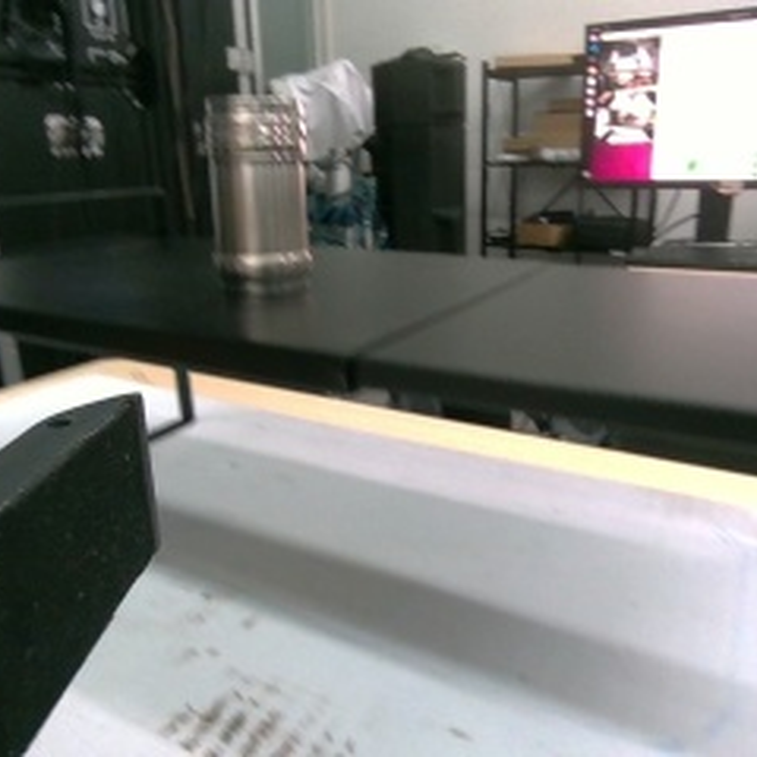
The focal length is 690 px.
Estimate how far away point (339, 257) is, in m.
0.394
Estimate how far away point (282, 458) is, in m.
0.481
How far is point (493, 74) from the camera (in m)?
2.961
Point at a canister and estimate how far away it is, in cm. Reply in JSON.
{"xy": [260, 190], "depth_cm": 27.9}
